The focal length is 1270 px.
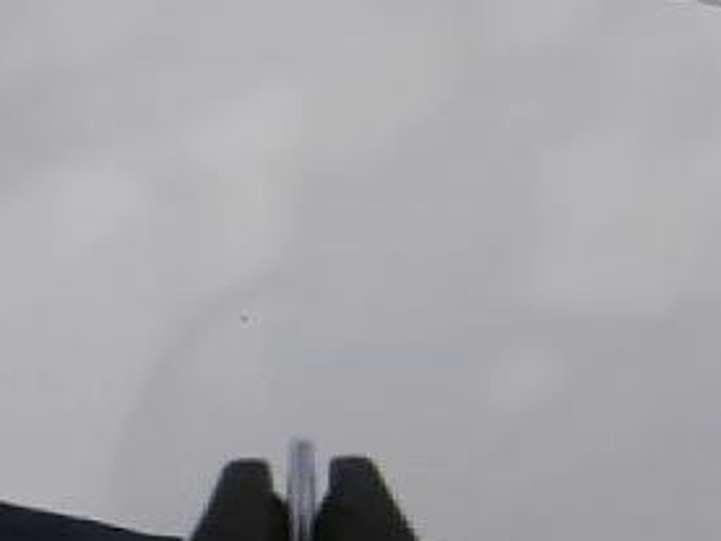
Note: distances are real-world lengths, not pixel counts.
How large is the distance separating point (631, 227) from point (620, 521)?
0.342ft

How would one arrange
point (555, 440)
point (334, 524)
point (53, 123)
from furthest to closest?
point (53, 123) > point (555, 440) > point (334, 524)

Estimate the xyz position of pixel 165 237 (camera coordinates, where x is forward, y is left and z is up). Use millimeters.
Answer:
(482, 74, 12)

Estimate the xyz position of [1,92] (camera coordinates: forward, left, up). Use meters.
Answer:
(0.592, 0.168, 0.083)

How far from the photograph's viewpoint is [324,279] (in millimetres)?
440

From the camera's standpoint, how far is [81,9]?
615mm

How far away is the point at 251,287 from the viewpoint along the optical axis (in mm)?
448

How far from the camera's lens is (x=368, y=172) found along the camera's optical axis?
1.532 ft

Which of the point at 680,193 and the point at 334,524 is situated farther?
the point at 680,193

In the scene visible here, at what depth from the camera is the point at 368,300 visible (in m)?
0.43

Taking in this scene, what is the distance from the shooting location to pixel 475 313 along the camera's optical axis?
406 millimetres

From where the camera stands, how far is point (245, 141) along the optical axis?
50.2cm

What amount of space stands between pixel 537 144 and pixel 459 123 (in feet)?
0.11

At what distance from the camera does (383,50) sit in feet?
1.67

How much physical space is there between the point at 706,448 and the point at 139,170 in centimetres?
26.3

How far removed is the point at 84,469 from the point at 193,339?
5.8 centimetres

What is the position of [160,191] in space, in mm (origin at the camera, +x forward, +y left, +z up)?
(501, 79, 31)

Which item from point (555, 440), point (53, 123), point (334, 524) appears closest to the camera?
point (334, 524)

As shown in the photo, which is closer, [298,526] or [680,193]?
[298,526]

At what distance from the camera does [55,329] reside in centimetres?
46.7

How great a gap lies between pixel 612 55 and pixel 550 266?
97 mm

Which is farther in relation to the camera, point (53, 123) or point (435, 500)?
point (53, 123)
